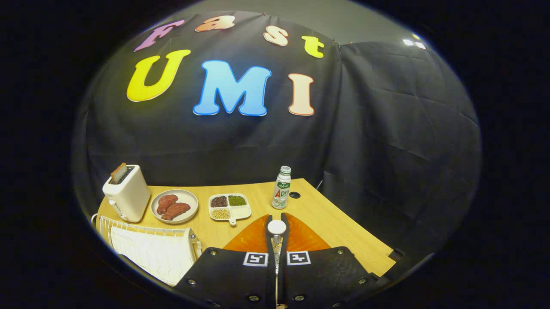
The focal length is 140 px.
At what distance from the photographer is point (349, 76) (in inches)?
28.81

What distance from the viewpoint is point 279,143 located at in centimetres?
80.1

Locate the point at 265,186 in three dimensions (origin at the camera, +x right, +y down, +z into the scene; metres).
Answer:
(-0.065, 0.146, 0.669)

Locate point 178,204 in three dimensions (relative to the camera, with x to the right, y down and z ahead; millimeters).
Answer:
(-379, 191, 406)

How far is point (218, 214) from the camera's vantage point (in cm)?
41.6

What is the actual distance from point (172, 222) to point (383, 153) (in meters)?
1.00

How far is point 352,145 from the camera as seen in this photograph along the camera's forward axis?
782mm

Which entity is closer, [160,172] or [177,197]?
[177,197]

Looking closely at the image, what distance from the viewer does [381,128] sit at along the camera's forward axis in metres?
0.61

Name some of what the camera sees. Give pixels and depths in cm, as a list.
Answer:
- plate (188, 214): 38.2 cm

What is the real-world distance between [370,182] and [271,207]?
576mm

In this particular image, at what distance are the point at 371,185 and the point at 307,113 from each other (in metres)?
0.62

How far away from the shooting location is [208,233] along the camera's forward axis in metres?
0.34

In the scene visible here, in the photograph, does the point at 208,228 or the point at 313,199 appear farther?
the point at 313,199

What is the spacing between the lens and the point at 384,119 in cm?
58.2

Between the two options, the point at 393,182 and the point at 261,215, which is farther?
the point at 393,182

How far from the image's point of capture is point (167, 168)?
1.823ft

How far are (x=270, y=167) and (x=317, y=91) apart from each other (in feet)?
2.08
